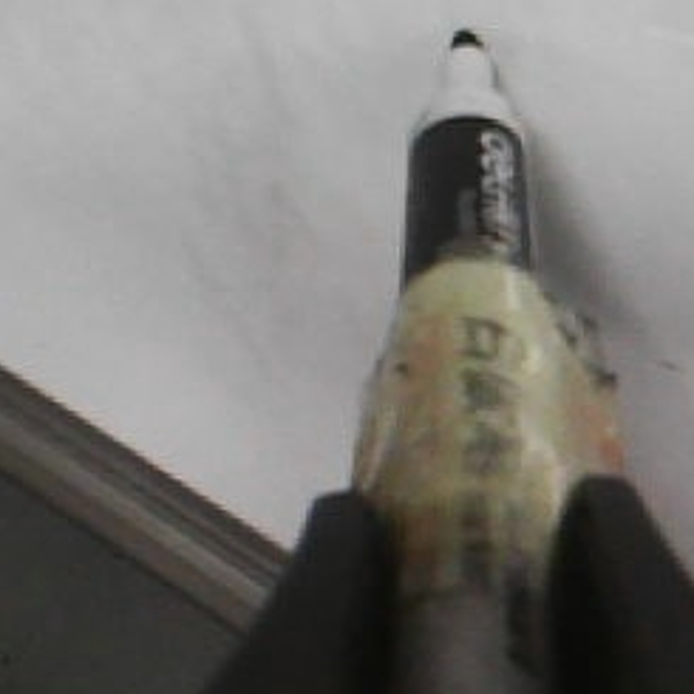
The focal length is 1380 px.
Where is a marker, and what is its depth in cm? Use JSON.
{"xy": [488, 400], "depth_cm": 11.8}
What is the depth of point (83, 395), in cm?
25.1
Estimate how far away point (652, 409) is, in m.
0.192
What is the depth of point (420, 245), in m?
0.142
